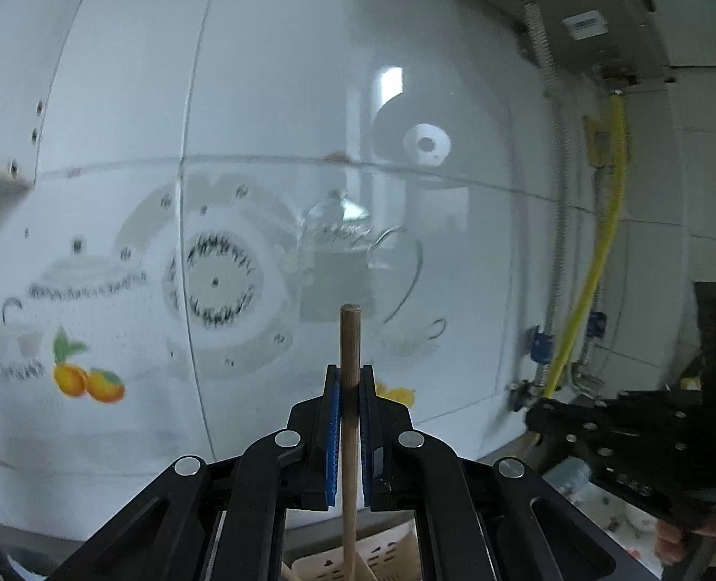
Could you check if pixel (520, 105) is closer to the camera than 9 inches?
no
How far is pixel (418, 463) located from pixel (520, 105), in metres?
approximately 0.412 metres
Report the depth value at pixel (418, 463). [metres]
approximately 0.070 metres
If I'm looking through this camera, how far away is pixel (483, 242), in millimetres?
approximately 317 millimetres
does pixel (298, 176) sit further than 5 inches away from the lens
yes
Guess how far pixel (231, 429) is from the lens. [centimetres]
approximately 23.5 centimetres
